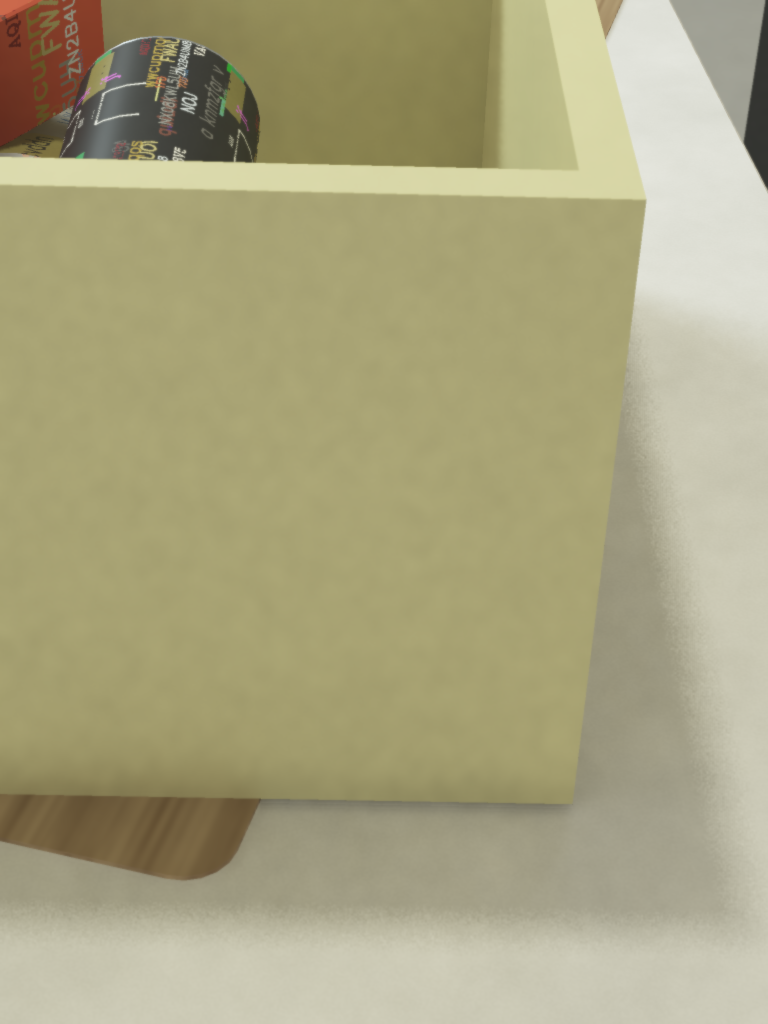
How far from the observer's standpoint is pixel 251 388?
0.392 meters

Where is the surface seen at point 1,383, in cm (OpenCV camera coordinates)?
(-8.2, -2.7, 39.1)

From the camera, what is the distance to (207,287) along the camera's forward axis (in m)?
0.378

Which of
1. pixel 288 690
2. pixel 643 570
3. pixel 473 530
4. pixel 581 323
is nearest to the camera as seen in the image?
pixel 581 323

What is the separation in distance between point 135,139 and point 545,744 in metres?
0.186

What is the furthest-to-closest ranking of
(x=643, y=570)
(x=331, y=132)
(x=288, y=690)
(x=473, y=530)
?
(x=331, y=132), (x=643, y=570), (x=288, y=690), (x=473, y=530)

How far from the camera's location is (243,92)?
0.511 metres

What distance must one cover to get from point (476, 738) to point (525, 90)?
0.589 feet

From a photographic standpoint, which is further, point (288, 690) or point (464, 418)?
point (288, 690)

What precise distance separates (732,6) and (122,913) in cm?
295.0

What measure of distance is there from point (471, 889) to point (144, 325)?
0.529 feet

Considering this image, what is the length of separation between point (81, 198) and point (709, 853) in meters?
0.224

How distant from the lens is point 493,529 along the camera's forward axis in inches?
16.32

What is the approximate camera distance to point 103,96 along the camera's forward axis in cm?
49.0

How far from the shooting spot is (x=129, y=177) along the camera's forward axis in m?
0.368

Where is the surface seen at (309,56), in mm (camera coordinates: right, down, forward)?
(-26, -162, 650)

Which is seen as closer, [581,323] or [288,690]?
[581,323]

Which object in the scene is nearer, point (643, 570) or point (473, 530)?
point (473, 530)

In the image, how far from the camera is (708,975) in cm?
42.5

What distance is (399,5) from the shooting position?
63.9cm

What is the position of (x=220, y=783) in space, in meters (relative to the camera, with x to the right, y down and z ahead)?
(-0.041, 0.069, 0.462)

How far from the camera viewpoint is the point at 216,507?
0.411 metres
